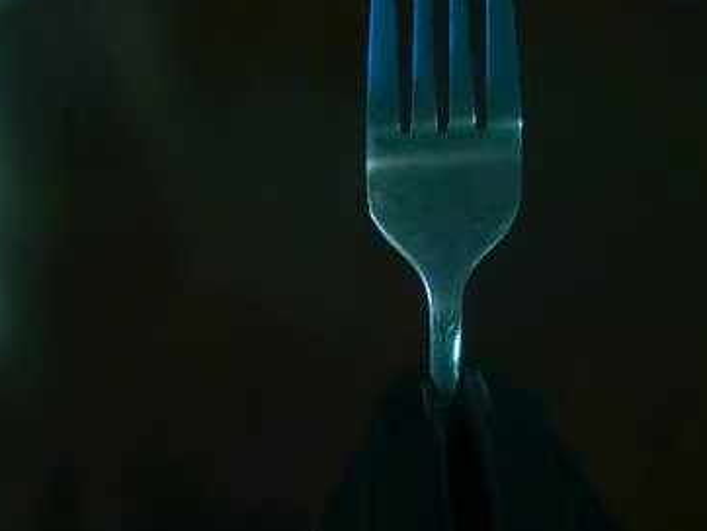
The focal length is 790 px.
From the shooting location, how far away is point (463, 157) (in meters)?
0.117

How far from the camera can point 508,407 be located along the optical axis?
0.301 feet

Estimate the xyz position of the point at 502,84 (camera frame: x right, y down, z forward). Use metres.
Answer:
(0.023, -0.028, 0.122)

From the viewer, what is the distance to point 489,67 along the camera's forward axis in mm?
124

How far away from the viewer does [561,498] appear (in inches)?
3.04

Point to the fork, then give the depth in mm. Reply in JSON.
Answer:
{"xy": [446, 190], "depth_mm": 116}

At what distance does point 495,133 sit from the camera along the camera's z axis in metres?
0.118

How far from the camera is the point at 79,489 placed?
0.272 meters

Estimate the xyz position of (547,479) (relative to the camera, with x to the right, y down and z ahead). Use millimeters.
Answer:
(20, 21, 79)

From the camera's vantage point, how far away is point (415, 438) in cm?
8.5

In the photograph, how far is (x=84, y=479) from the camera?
27.6cm
